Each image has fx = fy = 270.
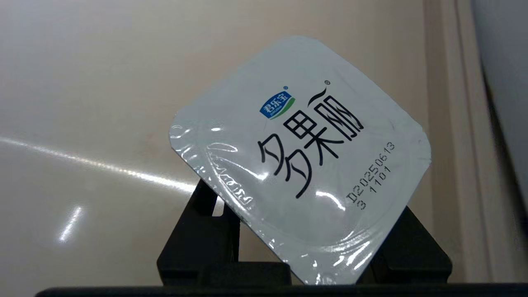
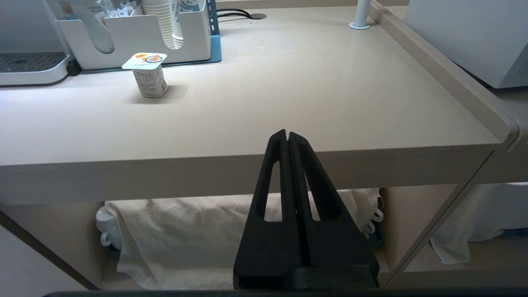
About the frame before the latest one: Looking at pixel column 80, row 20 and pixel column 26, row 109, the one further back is pixel column 80, row 20.
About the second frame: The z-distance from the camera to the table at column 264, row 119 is 43.6 cm.
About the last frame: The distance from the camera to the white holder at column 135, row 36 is 53.7 cm.
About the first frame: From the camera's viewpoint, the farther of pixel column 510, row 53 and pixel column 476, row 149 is pixel column 510, row 53.
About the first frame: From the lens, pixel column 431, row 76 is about 25.3 cm away.
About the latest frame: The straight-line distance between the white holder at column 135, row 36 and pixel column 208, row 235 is 50.3 cm.
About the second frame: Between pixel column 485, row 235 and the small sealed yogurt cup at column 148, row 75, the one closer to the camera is the small sealed yogurt cup at column 148, row 75.
